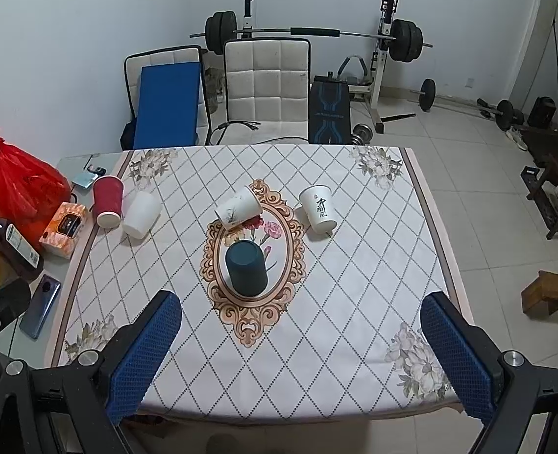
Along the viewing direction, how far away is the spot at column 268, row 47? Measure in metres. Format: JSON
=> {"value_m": 1.18}
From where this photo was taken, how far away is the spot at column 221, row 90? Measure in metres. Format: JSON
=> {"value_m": 2.34}
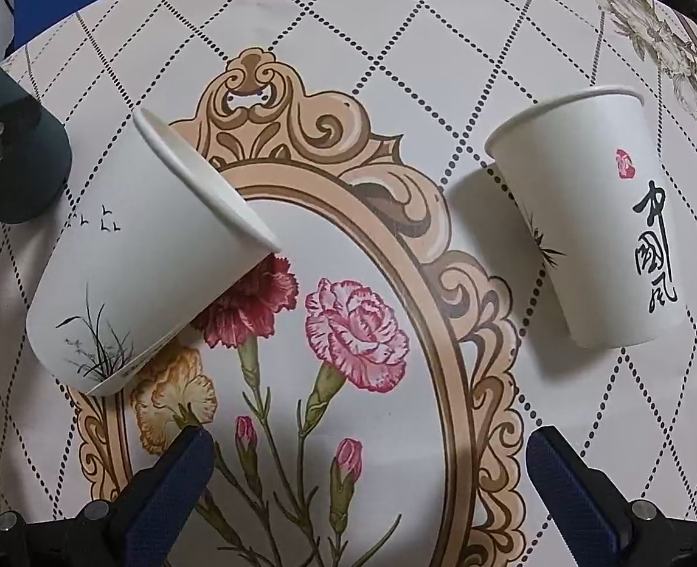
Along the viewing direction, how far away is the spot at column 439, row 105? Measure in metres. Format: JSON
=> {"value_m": 0.16}
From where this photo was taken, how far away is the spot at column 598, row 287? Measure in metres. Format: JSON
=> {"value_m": 0.11}
